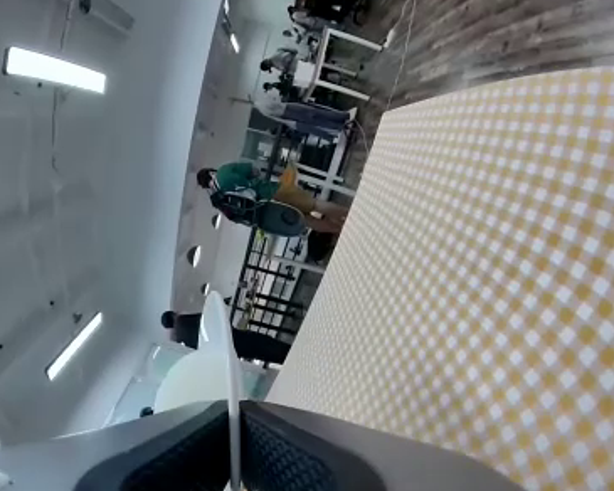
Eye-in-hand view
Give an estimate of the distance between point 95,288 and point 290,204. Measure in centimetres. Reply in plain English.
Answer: As the crow flies, point 95,288 to point 290,204 is 386.5 cm.
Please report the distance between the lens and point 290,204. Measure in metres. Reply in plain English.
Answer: From the viewpoint of this photo, point 290,204 is 2.247 m away.
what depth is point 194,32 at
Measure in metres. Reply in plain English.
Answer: Point 194,32 sits 2.690 m from the camera.
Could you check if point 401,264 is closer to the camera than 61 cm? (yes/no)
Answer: yes
